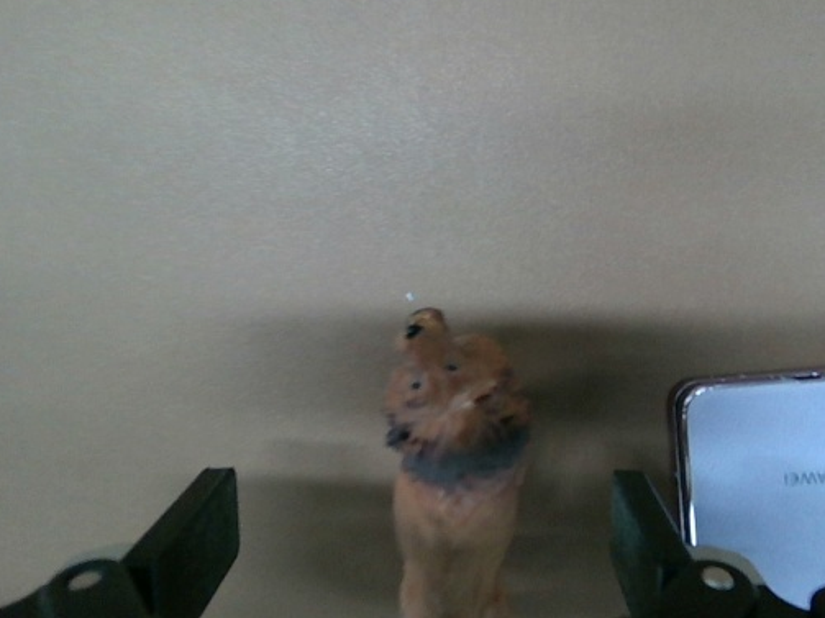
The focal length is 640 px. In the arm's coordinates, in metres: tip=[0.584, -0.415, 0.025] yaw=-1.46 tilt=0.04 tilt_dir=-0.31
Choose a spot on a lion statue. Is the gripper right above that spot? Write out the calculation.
Lion statue: pixel (456, 502)
Going straight down, the gripper lands at: (426, 485)
Error right in the image ~ 0.009 m
Error up in the image ~ 0.005 m, after correcting for the viewing angle (in raw pixels, the point is below the landing spot)
Image right, in the arm's axes = (cos(yaw), sin(yaw)) = (cos(-1.46), sin(-1.46)) = (0.111, -0.994)
Image up, in the arm's axes = (-sin(yaw), cos(yaw)) = (0.994, 0.111)
Move = error right * image right + error up * image up = 0.009 * (0.111, -0.994) + 0.005 * (0.994, 0.111) = (0.006, -0.008) m
Target = tip + move = (0.584, -0.415) + (0.006, -0.008) = (0.590, -0.423) m
Length of the move = sqrt(0.006**2 + (-0.008)**2) = 0.010 m
Lined up (within 0.02 m)? 0.010 < 0.02, so yes
